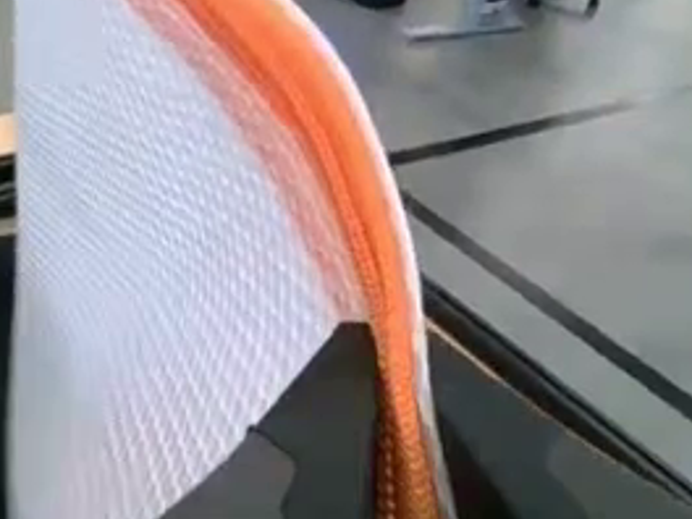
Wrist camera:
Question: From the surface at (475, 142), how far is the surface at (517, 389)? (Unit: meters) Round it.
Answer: 2.4 meters

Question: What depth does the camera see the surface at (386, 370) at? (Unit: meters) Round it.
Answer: 0.1 meters

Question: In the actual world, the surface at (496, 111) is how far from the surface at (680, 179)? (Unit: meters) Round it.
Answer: 0.7 meters

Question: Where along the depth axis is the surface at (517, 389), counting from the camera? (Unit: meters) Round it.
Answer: 0.7 meters

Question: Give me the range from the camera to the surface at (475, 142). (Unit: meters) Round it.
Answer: 3.0 meters

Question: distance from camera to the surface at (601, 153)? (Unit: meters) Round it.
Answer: 3.1 meters

